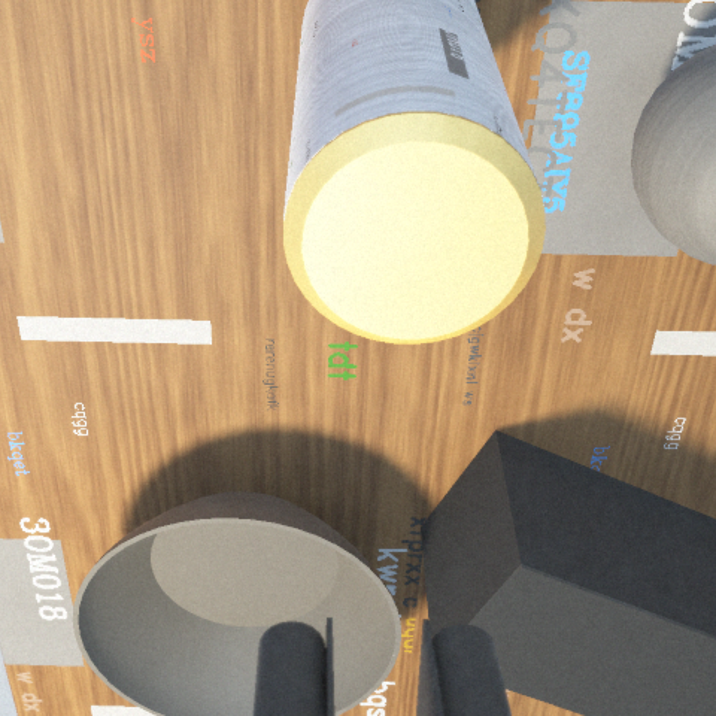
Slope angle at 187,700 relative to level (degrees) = 64
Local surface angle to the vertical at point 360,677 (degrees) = 24
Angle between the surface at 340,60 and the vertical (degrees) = 0
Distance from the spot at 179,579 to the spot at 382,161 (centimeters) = 30.0
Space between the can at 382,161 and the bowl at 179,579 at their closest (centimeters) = 14.5
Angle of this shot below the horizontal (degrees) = 54
